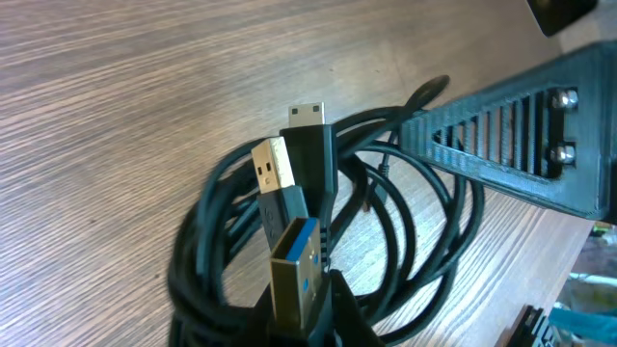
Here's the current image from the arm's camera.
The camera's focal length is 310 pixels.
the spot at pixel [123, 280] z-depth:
200 millimeters
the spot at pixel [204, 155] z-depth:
233 millimeters
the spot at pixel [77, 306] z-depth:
187 millimeters
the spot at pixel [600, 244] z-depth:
2071 millimeters
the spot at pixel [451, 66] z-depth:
405 millimeters
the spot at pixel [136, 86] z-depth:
212 millimeters
